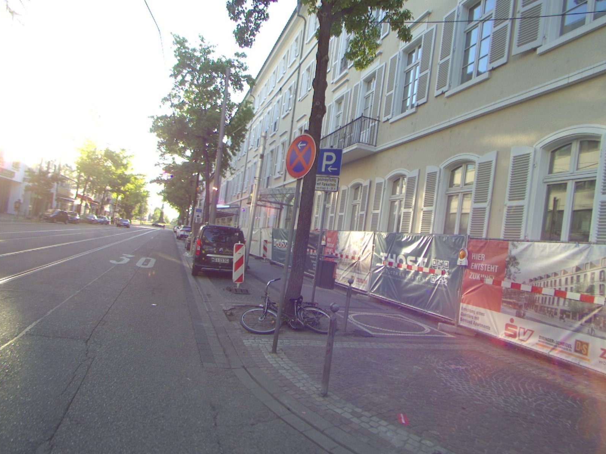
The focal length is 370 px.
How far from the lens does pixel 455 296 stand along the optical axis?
8089mm

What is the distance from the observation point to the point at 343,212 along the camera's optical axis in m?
15.0

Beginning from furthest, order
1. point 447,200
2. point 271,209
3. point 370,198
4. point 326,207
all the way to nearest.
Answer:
point 271,209, point 326,207, point 370,198, point 447,200

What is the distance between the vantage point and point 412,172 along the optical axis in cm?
1113

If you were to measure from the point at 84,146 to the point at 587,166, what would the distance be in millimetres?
58502

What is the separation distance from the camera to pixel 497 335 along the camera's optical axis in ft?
22.8

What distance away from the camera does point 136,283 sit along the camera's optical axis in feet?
31.8

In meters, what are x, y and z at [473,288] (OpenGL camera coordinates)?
(3.45, -1.21, -7.64)

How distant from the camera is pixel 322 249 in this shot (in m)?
14.6

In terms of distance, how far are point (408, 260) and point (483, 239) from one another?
1947 millimetres

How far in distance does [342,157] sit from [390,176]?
442 centimetres

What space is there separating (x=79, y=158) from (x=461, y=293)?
2264 inches

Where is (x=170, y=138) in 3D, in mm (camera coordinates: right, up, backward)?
(-7866, 5059, -22094)

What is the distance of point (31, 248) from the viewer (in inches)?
551

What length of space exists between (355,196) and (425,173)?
4.57 m

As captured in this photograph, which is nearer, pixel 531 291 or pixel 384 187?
pixel 531 291

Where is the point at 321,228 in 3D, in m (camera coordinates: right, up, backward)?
(0.85, -0.07, -17.36)

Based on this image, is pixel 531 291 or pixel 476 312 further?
pixel 476 312

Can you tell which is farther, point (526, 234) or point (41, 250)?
point (41, 250)

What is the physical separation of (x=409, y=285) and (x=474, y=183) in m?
2.83

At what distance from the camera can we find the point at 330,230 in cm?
1591

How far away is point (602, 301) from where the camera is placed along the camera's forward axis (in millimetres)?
5398

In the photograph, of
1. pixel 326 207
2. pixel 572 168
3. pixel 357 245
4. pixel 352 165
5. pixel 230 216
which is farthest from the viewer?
pixel 230 216
